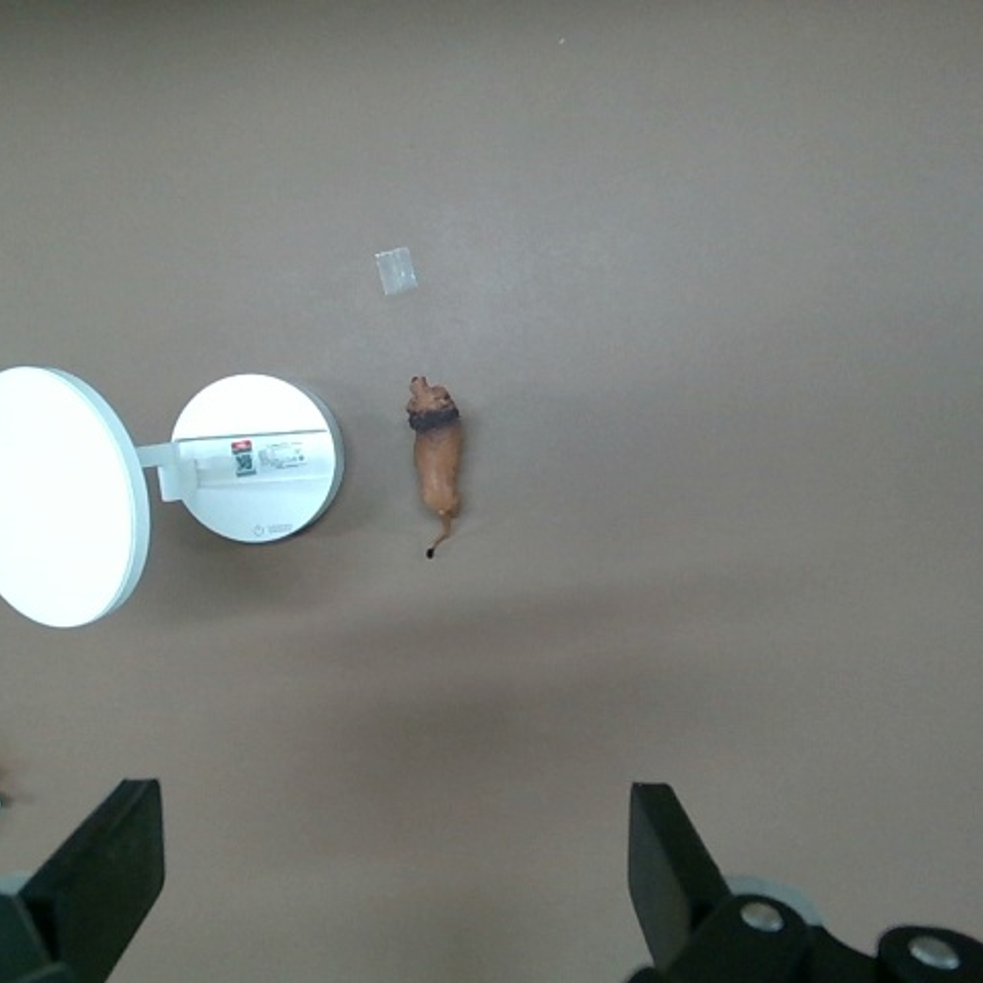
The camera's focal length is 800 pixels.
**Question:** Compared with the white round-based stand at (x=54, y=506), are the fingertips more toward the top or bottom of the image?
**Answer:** bottom

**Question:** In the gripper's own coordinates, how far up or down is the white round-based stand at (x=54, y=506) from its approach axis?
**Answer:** 0.043 metres up

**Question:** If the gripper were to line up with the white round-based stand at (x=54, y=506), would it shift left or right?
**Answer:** left

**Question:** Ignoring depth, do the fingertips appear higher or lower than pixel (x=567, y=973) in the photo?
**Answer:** higher

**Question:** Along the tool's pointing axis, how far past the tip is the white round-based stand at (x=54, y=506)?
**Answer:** about 0.188 metres

